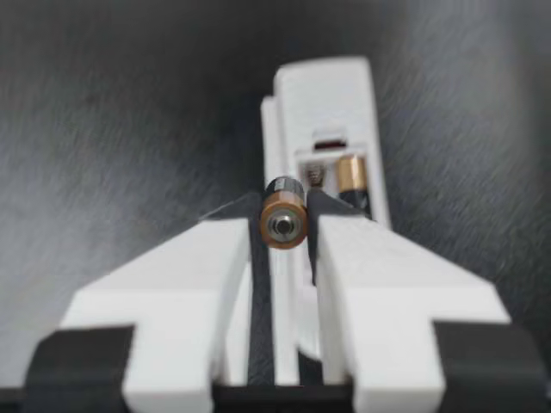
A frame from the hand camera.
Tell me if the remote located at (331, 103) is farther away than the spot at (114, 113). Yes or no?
No.
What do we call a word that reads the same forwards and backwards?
A word that reads the same in both directions is called a palindrome.
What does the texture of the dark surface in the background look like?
Fine, grainy speckles
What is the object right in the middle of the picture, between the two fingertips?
It is a battery with a copper-coloured end and a black body.
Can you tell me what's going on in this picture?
A white and black gripper is holding a small battery above a white device with an open battery compartment, which lies on a dark surface.
